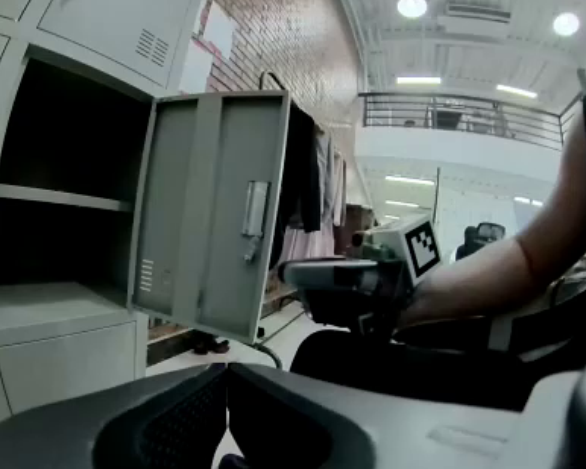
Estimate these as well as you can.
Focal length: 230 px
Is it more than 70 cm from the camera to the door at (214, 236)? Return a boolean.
false
